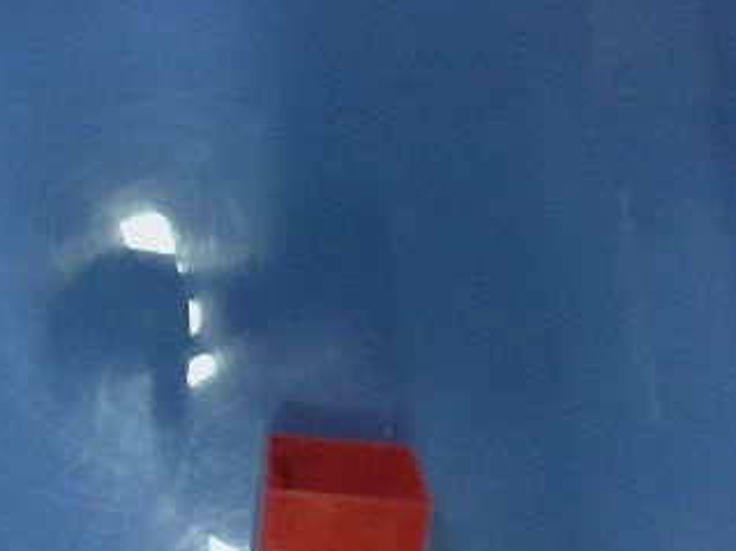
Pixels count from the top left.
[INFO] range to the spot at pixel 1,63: 0.21 m
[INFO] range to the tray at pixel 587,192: 0.22 m
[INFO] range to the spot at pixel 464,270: 0.22 m
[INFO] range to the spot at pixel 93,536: 0.23 m
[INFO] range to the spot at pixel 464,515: 0.23 m
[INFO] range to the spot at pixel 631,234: 0.22 m
